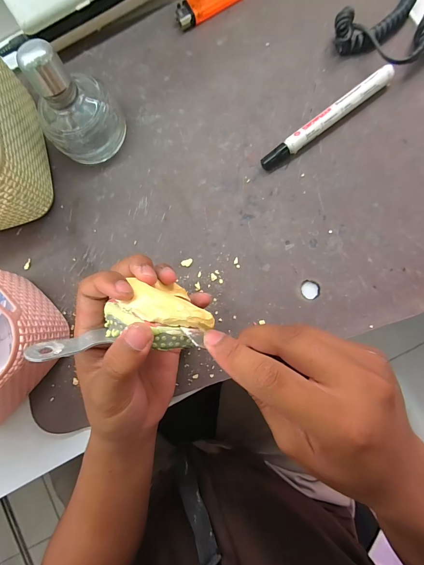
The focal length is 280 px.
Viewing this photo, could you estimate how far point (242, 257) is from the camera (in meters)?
0.273

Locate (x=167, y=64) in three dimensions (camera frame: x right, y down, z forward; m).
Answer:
(-0.048, -0.235, 0.299)

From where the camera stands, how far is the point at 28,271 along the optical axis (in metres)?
0.292

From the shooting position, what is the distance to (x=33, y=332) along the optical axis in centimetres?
21.8

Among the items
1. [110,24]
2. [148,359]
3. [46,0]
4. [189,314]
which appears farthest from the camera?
[110,24]

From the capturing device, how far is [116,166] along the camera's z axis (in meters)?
0.294

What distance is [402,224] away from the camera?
0.262m

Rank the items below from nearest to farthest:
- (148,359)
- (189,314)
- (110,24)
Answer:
(189,314)
(148,359)
(110,24)

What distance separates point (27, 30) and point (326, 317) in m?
0.396

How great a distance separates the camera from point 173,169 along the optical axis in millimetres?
288

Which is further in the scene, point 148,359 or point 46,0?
point 46,0

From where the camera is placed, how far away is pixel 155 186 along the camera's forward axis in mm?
288

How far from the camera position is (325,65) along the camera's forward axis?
0.282 m

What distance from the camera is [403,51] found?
275 mm

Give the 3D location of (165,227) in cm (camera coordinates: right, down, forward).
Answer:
(-4.8, -5.6, 28.4)

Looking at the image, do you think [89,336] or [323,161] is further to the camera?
[323,161]

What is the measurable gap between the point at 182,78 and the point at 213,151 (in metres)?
0.089

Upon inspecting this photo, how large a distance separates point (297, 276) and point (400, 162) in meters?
0.147

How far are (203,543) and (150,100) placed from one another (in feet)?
1.511

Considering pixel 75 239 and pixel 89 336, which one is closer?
pixel 89 336

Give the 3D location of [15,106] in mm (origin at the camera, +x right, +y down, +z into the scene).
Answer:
(-180, -161, 255)

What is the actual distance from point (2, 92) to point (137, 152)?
0.388 ft

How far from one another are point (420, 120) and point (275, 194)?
0.500 feet
